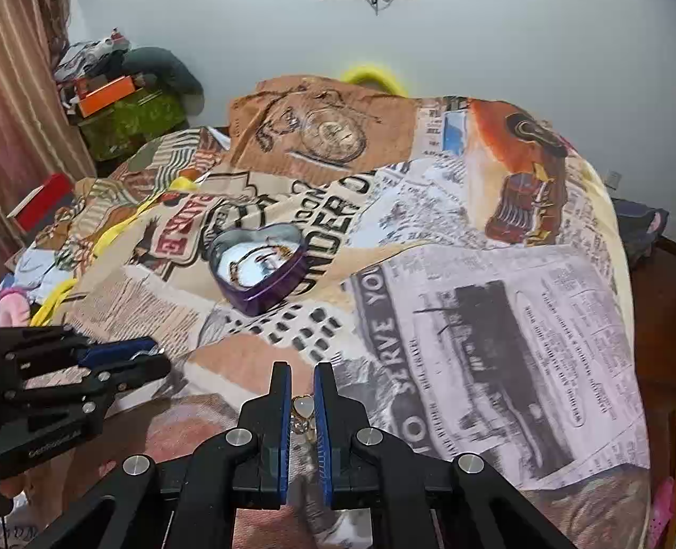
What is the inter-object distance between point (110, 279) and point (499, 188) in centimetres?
55.7

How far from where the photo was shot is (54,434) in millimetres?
95

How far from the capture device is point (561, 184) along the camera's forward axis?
0.456 metres

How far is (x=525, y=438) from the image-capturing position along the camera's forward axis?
6.64 inches

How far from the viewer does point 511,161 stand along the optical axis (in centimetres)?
51.7

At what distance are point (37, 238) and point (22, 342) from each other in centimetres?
87.2

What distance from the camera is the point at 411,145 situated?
617 millimetres

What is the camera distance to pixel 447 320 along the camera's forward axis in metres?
0.246

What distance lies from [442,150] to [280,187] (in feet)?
1.085

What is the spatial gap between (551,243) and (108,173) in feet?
6.392

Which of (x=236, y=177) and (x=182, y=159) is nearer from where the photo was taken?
(x=236, y=177)

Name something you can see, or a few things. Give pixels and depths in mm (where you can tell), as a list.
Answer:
- white wall [518, 27]
- red box [41, 202]: 814 mm
- orange box [105, 96]: 1051 mm

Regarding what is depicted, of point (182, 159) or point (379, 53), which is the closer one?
point (182, 159)

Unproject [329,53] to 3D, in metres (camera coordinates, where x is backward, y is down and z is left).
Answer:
(-1.189, -0.962, 0.004)

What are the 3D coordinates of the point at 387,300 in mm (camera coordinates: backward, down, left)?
(-252, 20, -39)

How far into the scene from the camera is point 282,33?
45.51 inches

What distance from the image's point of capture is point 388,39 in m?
1.078

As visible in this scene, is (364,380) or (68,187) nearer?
(364,380)
